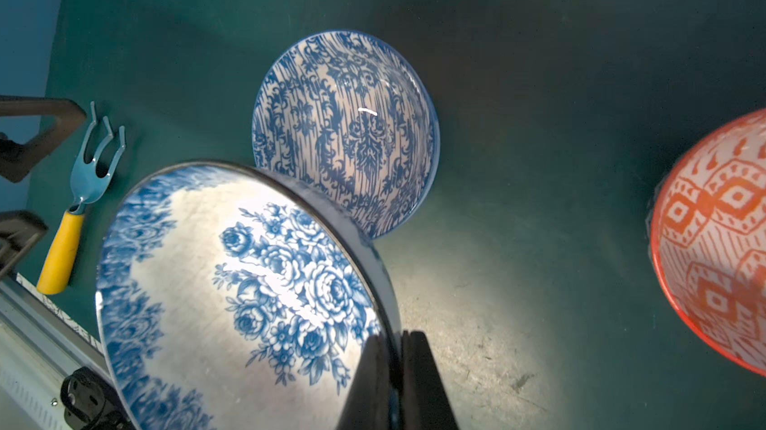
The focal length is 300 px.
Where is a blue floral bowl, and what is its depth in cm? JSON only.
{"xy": [343, 121], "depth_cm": 21.1}
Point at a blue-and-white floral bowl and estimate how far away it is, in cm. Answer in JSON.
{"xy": [241, 307], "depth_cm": 14.3}
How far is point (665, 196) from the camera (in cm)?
14.6
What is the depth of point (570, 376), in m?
0.211
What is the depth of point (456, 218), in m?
0.233
